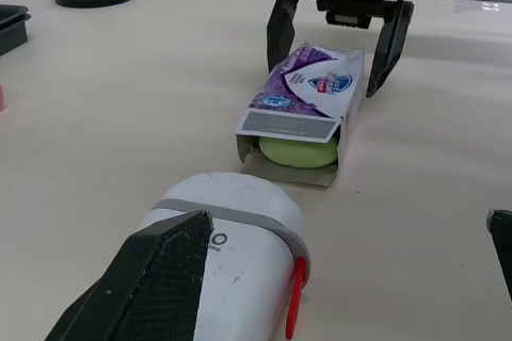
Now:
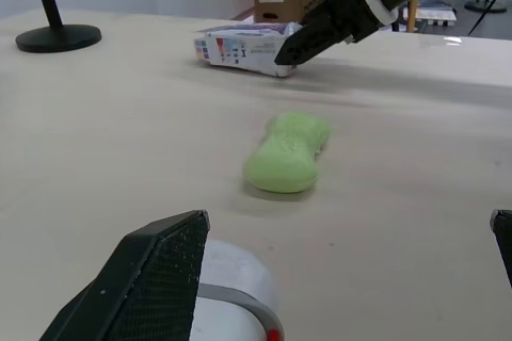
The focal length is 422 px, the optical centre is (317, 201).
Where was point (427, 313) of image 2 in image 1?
[449, 258]
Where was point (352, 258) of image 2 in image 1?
[378, 205]
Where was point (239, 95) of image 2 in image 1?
hidden
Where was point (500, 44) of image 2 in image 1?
out of view
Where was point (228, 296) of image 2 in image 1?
[259, 223]
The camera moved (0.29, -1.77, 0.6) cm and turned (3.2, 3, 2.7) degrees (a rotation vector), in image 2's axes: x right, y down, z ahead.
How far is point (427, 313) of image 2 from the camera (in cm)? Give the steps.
Match in image 1: (449, 258)
Lens distortion: small
Without the rotation = (449, 258) rotated by (-3.2, -3, -2.7) degrees = (429, 275)
Disparity in y = 275 - 313 = -38 px
Pixels from centre = 275 - 201 = 74 px
Depth = (focal length * move down - pixels from centre * move ahead) / disparity = (422 * (-1.77) - 74 * 0.6) / (-38) = (-746.94 - 44.4) / (-38) = -791.34 / (-38) = 20.8 cm
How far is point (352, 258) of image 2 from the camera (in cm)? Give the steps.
Match in image 1: (378, 205)
Lens distortion: small
Without the rotation = (378, 205) rotated by (-3.2, -3, -2.7) degrees = (356, 226)
Disparity in y = 226 - 258 = -32 px
Pixels from centre = 226 - 201 = 25 px
Depth = (focal length * move down - pixels from centre * move ahead) / disparity = (422 * (-1.77) - 25 * 0.6) / (-32) = (-746.94 - 15) / (-32) = -761.94 / (-32) = 23.8 cm
